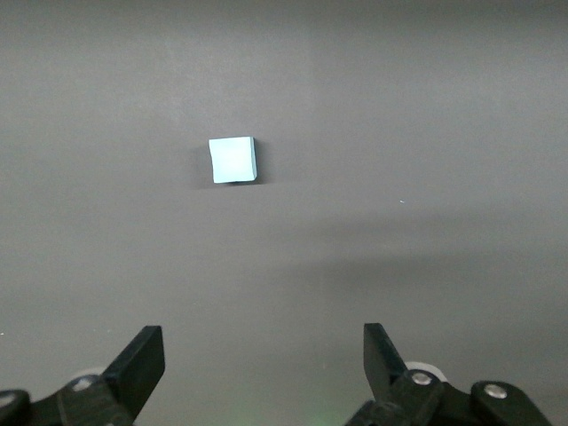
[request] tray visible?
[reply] Nope
